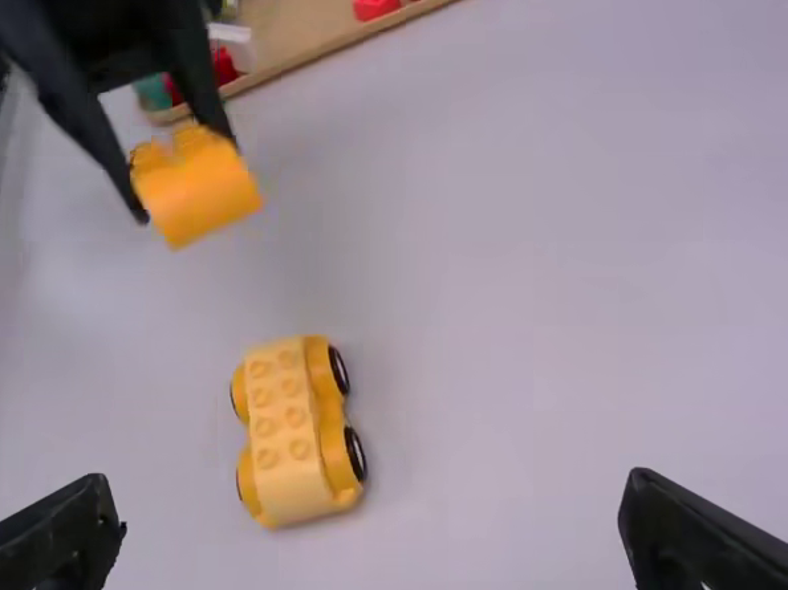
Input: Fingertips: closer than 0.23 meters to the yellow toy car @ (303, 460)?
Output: Yep
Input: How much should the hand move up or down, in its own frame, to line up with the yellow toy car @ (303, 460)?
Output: Down: 0.093 meters
